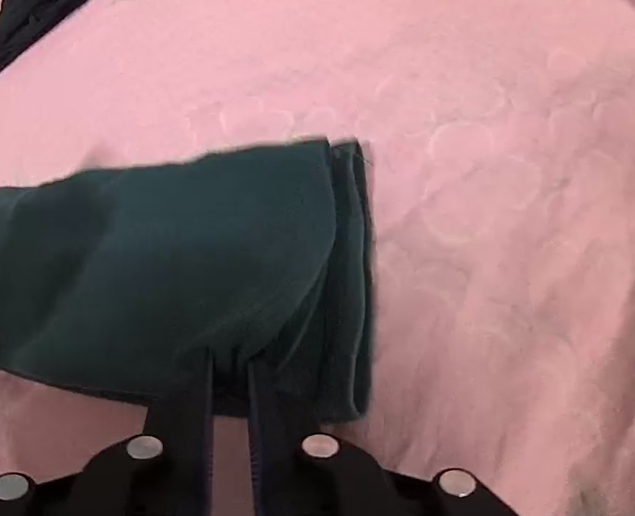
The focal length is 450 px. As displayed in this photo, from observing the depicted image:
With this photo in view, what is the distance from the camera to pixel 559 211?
0.142 metres

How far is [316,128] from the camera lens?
0.641 feet

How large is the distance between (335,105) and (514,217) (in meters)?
0.098

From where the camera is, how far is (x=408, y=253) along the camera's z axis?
0.151m

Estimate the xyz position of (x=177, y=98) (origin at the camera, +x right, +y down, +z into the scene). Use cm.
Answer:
(-8.2, -9.7, 24.5)

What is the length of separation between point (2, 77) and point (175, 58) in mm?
376

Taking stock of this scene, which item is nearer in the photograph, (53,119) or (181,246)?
(181,246)

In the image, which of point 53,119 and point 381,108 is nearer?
point 381,108

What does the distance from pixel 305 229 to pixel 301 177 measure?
0.023 m

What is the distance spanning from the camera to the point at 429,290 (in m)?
0.142

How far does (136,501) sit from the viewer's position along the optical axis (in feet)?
0.209

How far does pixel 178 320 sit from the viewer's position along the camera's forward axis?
174 millimetres

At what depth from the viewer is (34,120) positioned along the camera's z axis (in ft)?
1.082

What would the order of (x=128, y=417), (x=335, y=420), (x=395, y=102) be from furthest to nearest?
1. (x=395, y=102)
2. (x=128, y=417)
3. (x=335, y=420)

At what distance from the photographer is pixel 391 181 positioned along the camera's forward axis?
16.7 centimetres

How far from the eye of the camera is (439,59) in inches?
7.49

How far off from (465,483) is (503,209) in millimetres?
101

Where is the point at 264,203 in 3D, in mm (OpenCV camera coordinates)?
(-21, -21, 172)

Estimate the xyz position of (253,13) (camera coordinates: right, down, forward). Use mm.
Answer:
(-36, -159, 254)

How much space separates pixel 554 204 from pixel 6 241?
0.973ft

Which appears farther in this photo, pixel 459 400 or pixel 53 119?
pixel 53 119

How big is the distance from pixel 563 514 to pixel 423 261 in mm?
95

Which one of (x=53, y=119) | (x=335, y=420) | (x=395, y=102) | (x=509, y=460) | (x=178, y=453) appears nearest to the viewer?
(x=178, y=453)
